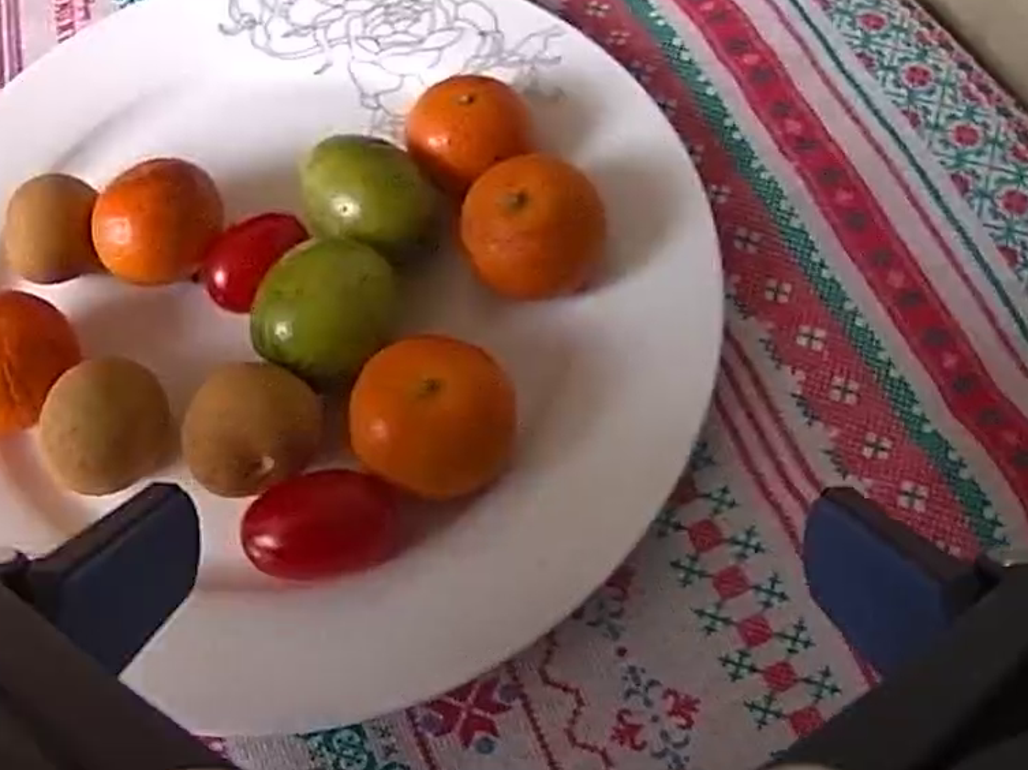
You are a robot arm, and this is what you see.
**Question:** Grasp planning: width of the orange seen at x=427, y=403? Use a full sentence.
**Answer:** The orange seen at x=427, y=403 has a width of 1.3 inches.

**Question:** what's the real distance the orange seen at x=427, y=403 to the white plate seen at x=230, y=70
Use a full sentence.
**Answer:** The actual distance between the orange seen at x=427, y=403 and the white plate seen at x=230, y=70 is close to 5.1 inches.

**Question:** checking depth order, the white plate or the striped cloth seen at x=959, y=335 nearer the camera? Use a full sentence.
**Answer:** Of the white plate and the striped cloth seen at x=959, y=335, the shallower in depth is the striped cloth.

